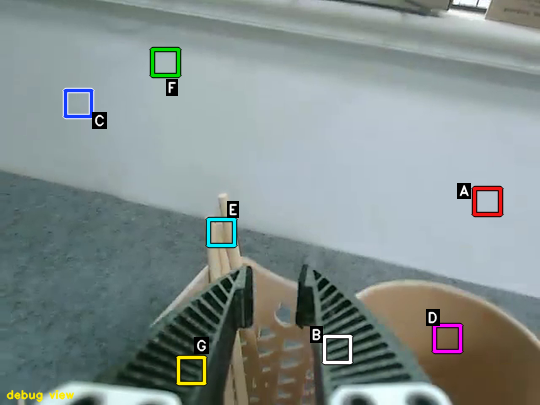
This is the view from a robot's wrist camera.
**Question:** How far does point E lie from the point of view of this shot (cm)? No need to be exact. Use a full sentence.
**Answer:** Point E lies at roughly 18cm from the camera.

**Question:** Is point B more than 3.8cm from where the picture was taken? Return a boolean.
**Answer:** True

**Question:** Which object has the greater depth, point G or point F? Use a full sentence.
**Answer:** Of point G and point F, the one farther from the camera is point F.

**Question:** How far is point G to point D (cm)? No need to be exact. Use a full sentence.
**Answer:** The straight-line distance between point G and point D is 12cm.

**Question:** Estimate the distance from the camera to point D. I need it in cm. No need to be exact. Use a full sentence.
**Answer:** The camera depth at point D is 16cm.

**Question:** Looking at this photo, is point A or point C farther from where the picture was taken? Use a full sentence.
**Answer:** Between point C and point A, the one that lies farther from the camera is point C.

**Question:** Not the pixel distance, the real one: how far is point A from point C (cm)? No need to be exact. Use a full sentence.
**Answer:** Point A and point C sit about 48cm from each other.

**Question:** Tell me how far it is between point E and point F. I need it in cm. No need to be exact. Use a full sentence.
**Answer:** The 3D distance between point E and point F comes to 30cm.

